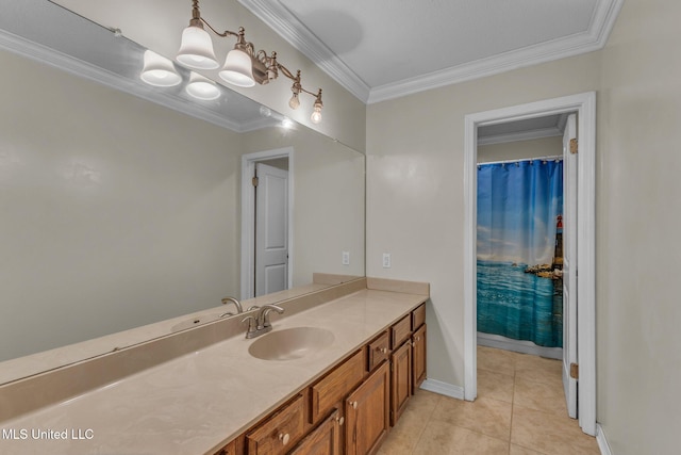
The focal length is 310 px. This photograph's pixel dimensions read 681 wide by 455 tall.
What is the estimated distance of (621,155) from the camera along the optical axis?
4.95 ft

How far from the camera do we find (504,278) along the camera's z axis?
3.40 metres

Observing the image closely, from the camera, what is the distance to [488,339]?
3.46 m

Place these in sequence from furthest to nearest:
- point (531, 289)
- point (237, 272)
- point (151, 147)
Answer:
point (531, 289) → point (237, 272) → point (151, 147)

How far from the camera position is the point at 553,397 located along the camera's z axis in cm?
234

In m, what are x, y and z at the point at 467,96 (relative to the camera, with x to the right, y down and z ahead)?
(0.93, -0.95, 2.29)

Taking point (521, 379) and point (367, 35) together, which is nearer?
point (367, 35)

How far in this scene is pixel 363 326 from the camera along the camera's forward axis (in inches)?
64.4

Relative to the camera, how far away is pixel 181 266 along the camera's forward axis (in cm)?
136

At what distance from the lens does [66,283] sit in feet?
3.34

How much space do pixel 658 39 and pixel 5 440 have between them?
232 centimetres

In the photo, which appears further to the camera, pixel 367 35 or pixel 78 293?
pixel 367 35

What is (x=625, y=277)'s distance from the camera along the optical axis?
4.73 ft

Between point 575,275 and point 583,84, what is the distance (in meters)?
1.19

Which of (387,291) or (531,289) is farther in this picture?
(531,289)

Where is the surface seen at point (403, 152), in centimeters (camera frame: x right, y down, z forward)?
(51, -60, 252)

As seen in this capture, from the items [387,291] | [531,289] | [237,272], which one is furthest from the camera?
[531,289]

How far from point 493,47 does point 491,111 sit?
1.30ft

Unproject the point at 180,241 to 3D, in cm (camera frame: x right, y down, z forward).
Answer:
(-69, 6, 135)

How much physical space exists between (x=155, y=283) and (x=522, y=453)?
2.11 meters

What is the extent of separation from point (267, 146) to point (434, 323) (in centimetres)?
176

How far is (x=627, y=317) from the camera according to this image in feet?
4.60

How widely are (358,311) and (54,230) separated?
1.47m
